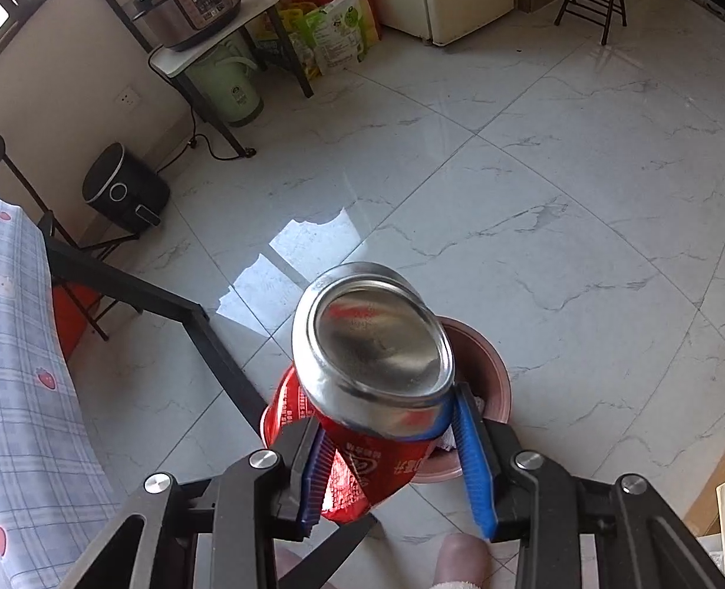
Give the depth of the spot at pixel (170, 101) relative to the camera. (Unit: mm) I'd say 1129 millimeters.
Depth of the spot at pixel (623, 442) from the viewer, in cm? Close to 60.1 centimeters.
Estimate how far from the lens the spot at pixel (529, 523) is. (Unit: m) Roughly 0.058 meters.
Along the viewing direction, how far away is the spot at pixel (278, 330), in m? About 0.905 meters.
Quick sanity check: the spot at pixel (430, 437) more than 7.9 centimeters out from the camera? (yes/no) Yes.
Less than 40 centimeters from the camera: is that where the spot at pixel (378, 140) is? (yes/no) No.
